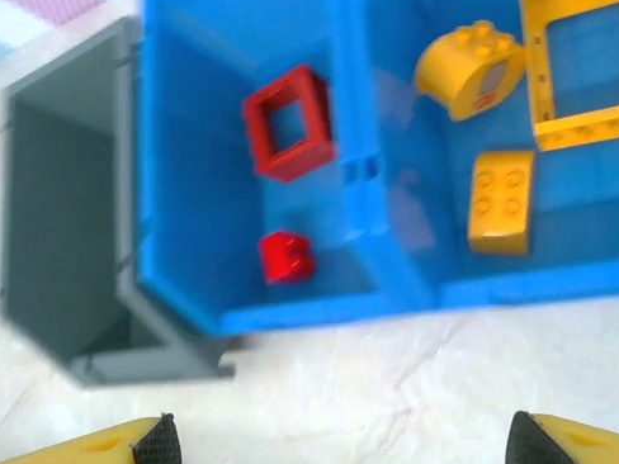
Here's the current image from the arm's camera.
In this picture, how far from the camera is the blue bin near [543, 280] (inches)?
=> 9.2 inches.
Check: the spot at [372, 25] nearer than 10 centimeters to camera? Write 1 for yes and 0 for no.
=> 0
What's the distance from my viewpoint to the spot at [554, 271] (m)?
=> 0.231 meters.
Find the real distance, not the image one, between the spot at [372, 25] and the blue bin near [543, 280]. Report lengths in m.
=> 0.151 meters.
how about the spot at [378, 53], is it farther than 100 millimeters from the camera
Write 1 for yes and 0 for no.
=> 1
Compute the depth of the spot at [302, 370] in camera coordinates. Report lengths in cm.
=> 36.2 centimeters.
